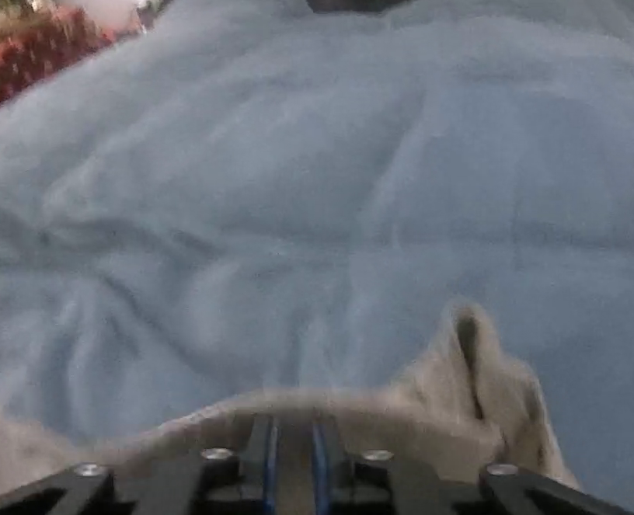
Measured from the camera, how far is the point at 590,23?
752 millimetres

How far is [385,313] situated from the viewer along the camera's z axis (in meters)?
0.309

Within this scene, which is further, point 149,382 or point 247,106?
point 247,106

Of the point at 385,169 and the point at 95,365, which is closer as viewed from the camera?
the point at 95,365

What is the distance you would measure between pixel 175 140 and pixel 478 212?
0.315 m

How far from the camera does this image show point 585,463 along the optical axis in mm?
205

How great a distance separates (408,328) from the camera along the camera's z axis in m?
0.296

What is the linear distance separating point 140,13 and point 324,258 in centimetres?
227.3

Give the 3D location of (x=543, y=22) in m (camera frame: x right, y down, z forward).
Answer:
(0.330, -0.342, 0.750)

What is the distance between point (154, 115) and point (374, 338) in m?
0.425

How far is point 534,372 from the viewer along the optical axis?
24.8 centimetres

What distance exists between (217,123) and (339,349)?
35.2 centimetres

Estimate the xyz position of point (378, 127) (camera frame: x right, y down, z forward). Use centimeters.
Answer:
(5.4, -11.4, 49.9)

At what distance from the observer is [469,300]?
0.299 m

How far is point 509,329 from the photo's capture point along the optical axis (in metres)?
0.274

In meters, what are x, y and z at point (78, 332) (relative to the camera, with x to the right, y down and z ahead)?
(-0.148, 0.046, 0.340)

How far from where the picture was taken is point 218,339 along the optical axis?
32.0 cm

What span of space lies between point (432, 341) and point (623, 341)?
3.78 inches

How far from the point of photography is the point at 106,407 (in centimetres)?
28.5

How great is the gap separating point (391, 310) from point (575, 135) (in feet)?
0.752

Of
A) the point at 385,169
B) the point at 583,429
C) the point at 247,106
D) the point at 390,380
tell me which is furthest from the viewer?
the point at 247,106

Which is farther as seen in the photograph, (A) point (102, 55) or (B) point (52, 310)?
(A) point (102, 55)

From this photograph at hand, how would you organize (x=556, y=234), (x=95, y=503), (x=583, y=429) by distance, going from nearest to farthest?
1. (x=95, y=503)
2. (x=583, y=429)
3. (x=556, y=234)
